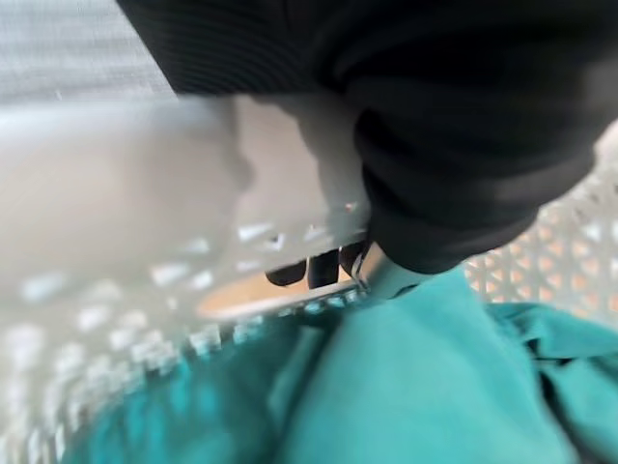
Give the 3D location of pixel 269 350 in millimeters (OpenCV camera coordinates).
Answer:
(-18, 40, 121)

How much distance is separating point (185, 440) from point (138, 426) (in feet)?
0.06

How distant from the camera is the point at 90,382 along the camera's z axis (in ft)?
0.31

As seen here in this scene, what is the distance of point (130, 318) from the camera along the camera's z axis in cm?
7.0

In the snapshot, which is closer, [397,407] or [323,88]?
[323,88]

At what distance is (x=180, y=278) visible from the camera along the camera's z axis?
0.06 m

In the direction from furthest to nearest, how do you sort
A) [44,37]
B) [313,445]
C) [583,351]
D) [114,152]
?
1. [44,37]
2. [583,351]
3. [313,445]
4. [114,152]

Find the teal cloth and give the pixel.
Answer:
(425,388)

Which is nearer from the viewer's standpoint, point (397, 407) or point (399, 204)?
point (399, 204)

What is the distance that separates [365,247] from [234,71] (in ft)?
0.18

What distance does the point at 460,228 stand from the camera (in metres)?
0.06

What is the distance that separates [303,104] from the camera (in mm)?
61

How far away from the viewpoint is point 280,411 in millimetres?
112

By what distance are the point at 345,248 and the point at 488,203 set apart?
47 mm

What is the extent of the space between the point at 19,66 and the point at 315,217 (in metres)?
0.90

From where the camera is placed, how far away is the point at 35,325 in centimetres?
5.4

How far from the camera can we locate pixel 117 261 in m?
0.05

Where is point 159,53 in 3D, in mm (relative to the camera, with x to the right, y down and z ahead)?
(-34, -43, 66)
